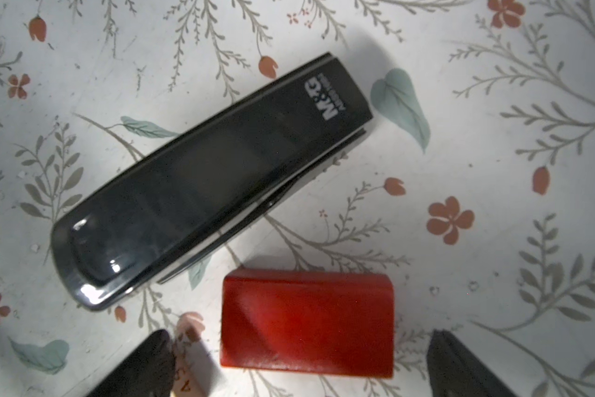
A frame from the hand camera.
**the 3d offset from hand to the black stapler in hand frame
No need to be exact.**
Approximately 3 centimetres to the left, 5 centimetres up and 1 centimetre forward.

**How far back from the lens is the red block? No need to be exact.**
Approximately 11 centimetres.

